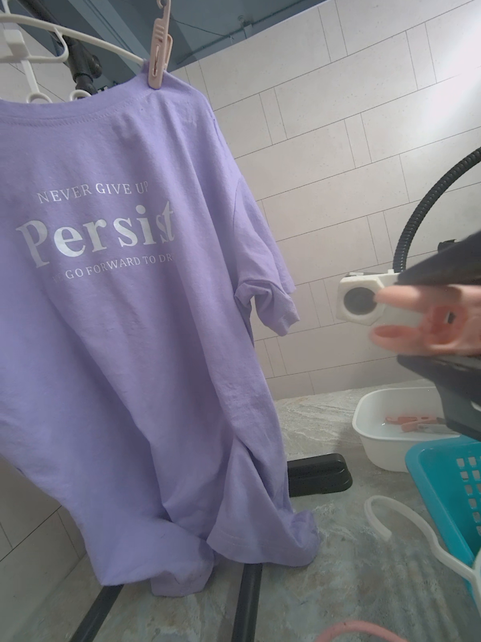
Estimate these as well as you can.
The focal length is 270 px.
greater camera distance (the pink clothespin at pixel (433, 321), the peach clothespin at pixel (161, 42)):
The peach clothespin
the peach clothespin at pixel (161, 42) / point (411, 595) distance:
62.8 cm
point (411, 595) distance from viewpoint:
24.3 cm
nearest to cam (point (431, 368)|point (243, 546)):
Point (431, 368)
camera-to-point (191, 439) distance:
35.9 cm
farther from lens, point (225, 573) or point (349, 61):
Point (349, 61)
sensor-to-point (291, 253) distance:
74.7 cm
